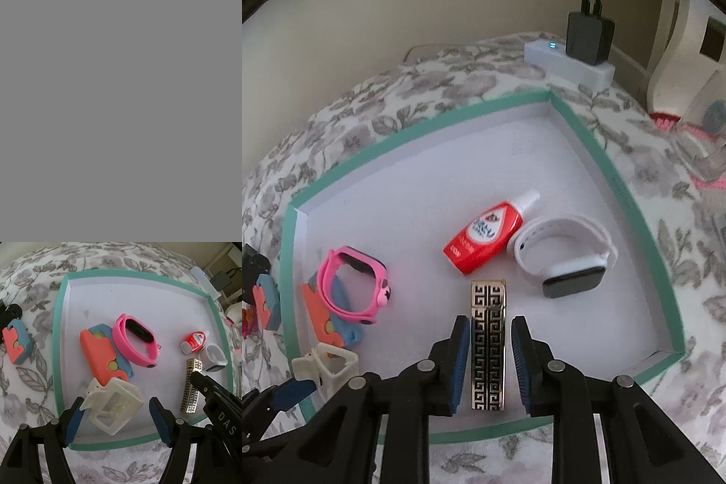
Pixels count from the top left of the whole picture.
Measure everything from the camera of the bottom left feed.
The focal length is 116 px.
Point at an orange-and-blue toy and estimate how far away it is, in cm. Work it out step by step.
Location: (102, 356)
Opposite edges: (88, 363), (117, 349)
Span in the image = √((117 - 88)² + (363 - 349)²) = 32 px
Physical span ≈ 3.3 cm
Depth = focal length × physical span / span in the image = 116 × 3.3 / 32 = 12.0 cm
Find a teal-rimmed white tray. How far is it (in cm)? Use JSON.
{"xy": [56, 345], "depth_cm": 10.9}
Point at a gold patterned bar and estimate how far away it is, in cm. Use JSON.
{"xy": [191, 388], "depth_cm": 13.1}
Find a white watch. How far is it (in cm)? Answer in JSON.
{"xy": [214, 356], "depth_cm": 16.1}
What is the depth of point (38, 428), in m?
0.063
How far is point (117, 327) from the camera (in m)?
0.108
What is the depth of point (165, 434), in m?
0.067
